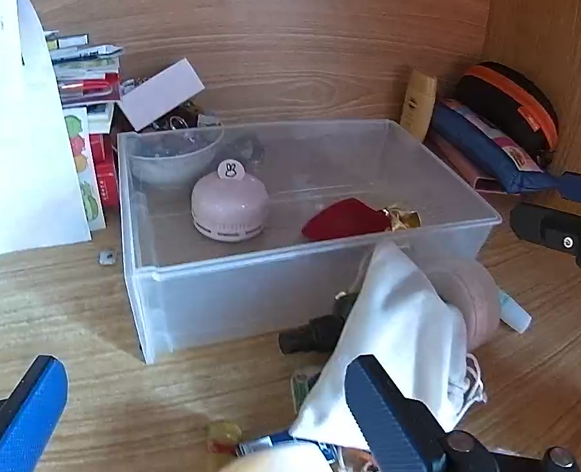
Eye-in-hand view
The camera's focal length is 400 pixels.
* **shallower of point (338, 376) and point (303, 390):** point (338, 376)
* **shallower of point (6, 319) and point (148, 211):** point (6, 319)
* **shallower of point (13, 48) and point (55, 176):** point (13, 48)
